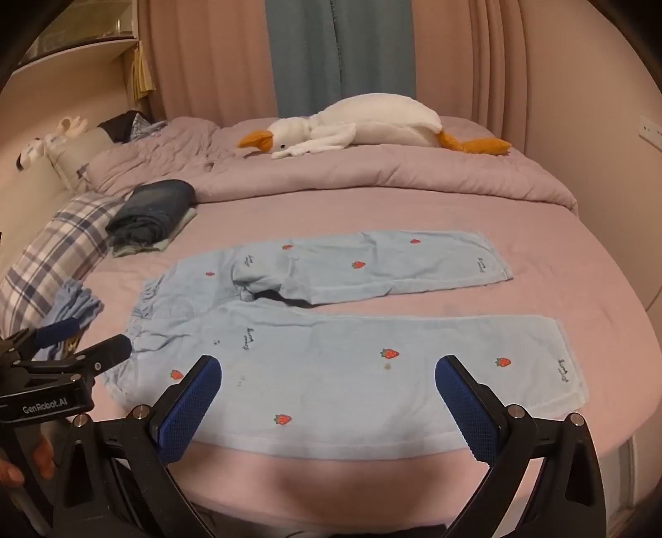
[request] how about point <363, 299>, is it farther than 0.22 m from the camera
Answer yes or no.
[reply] Yes
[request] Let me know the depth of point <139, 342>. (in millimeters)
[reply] About 314 mm
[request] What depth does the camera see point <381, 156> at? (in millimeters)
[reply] About 619 mm
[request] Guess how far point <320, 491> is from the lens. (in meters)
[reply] About 0.182 m
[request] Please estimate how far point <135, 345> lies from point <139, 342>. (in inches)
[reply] About 0.4 in
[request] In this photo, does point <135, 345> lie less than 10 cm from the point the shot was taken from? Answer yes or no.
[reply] No
